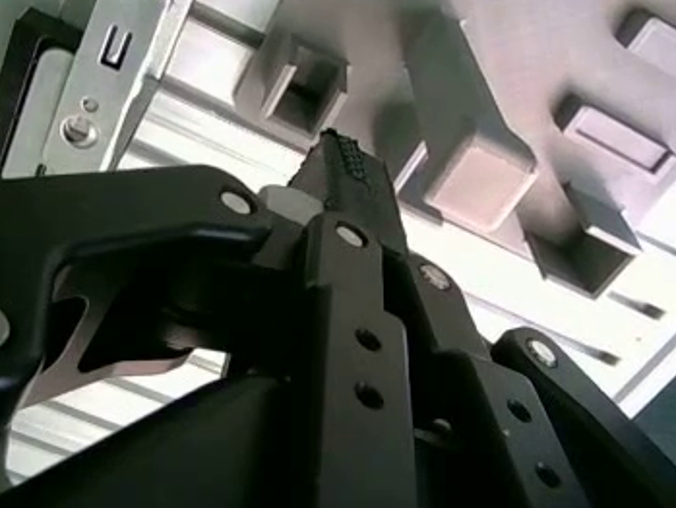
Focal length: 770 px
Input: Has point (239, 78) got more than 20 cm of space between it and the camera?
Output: Yep.
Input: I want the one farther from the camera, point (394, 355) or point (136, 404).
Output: point (136, 404)
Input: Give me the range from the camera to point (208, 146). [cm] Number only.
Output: 39.1
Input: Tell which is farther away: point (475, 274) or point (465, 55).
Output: point (475, 274)
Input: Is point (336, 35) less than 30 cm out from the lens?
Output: Nope.
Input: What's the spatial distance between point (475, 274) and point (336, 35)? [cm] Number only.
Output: 16.1
